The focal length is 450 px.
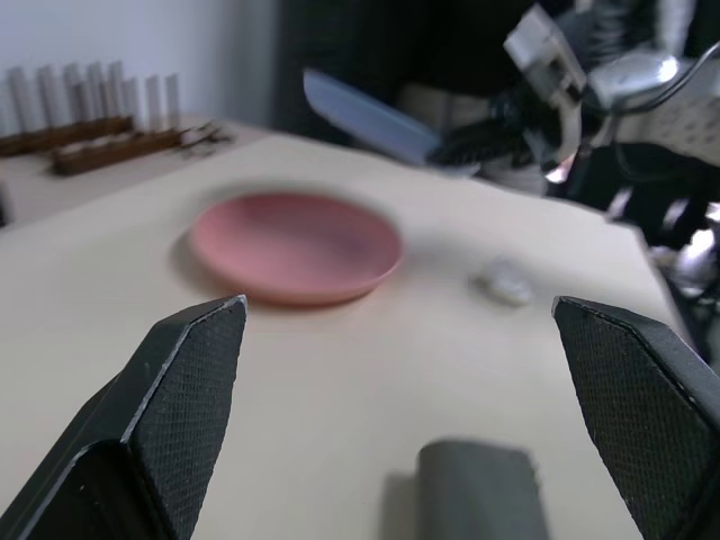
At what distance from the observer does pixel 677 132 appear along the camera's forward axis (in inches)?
14.40

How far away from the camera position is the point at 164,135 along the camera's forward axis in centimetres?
66.1

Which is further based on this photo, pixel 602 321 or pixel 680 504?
pixel 602 321

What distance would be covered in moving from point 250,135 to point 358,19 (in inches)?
12.79

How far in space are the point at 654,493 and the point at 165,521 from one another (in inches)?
2.89

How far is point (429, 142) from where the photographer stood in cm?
37.7

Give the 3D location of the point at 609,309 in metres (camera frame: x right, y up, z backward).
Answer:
(0.050, -0.007, -0.089)

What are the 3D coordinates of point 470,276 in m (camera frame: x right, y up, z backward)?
(0.108, -0.002, -0.440)

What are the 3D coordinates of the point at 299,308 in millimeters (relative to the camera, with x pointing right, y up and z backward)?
(-49, -28, -354)

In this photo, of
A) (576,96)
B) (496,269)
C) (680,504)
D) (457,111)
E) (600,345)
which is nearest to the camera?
(680,504)

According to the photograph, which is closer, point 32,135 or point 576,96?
point 576,96

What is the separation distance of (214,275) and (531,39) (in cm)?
30.8

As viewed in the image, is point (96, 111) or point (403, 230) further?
point (96, 111)

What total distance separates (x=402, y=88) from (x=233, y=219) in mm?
570

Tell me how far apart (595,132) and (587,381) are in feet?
1.084

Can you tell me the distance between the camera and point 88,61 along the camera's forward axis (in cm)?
63.2

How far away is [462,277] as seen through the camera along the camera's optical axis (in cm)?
43.6

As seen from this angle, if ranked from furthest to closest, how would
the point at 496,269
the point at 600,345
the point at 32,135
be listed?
the point at 32,135, the point at 496,269, the point at 600,345

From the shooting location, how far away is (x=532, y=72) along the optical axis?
1.063 ft

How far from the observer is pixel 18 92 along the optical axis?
0.552 metres

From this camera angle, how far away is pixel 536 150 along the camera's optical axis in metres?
0.351

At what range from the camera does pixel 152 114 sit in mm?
771

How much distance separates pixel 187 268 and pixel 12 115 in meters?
0.399
